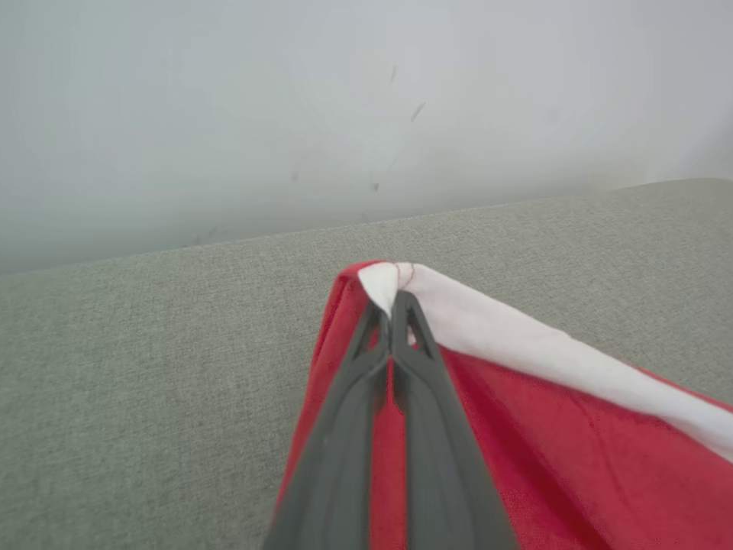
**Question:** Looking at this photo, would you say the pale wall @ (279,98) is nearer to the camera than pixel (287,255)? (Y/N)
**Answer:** N

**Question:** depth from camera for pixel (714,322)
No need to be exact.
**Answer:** around 23 centimeters

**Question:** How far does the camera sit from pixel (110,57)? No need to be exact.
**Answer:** around 24 centimeters

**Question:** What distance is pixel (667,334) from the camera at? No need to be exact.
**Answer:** around 22 centimeters

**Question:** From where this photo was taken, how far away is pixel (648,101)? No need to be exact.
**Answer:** around 42 centimeters

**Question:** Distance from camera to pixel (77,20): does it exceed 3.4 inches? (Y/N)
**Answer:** Y

